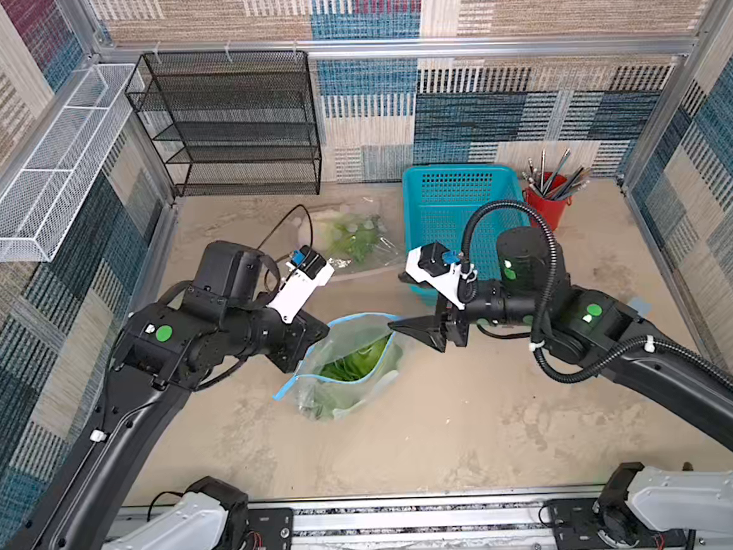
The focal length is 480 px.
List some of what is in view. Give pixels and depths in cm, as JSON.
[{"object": "white wire mesh tray", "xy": [34, 219], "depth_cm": 71.7}, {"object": "black wire shelf rack", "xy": [213, 119], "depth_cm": 110.9}]
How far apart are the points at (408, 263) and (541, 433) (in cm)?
48.5
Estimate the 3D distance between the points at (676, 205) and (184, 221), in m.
1.158
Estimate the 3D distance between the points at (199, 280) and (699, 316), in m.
1.010
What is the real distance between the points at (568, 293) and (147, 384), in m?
0.451
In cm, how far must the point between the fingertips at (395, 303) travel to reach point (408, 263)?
10.9
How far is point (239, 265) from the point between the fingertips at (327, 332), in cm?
21.1
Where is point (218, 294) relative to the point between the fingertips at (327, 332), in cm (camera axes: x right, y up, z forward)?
-9.2, 7.8, -18.4
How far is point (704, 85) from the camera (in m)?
0.973
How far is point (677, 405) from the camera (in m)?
0.471
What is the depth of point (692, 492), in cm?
55.6
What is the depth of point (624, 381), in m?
0.497
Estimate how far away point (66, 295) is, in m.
0.863
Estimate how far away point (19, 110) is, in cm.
76.1
